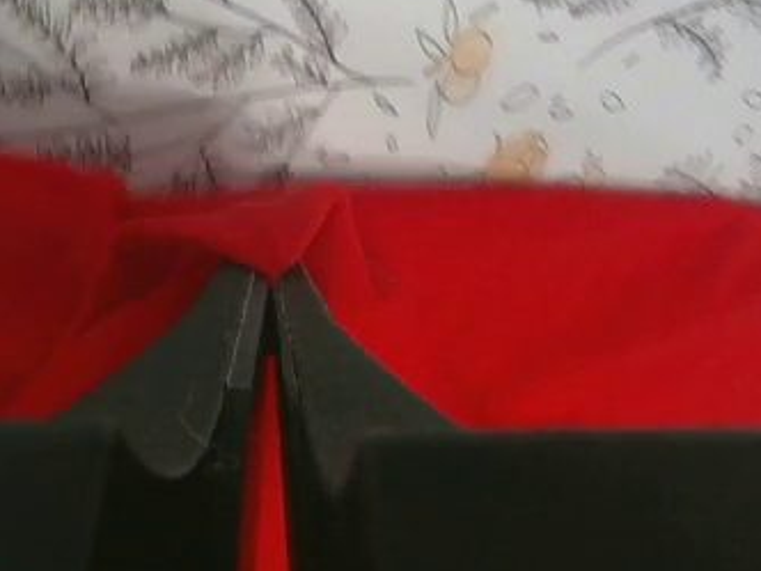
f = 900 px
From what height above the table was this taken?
It's 5.7 inches up.

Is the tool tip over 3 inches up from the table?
no

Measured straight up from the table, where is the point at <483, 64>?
It's 0.0 inches up.

